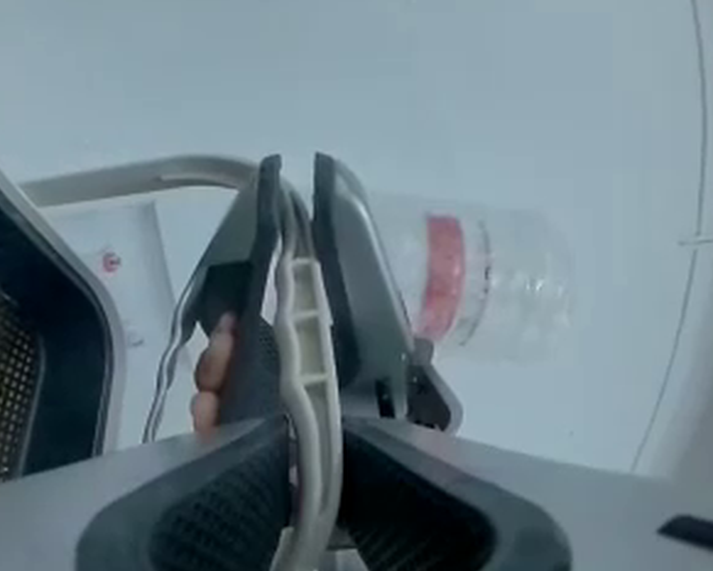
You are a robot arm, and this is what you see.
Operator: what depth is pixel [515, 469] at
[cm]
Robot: 8.1 cm, roughly.
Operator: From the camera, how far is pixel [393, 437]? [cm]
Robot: It's roughly 10.2 cm from the lens.
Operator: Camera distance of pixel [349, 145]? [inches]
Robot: I'd say 24.5 in.
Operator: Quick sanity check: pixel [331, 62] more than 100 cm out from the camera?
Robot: no
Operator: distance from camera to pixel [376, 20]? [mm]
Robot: Looks like 575 mm.
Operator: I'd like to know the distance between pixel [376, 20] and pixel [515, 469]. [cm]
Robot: approx 71.6 cm
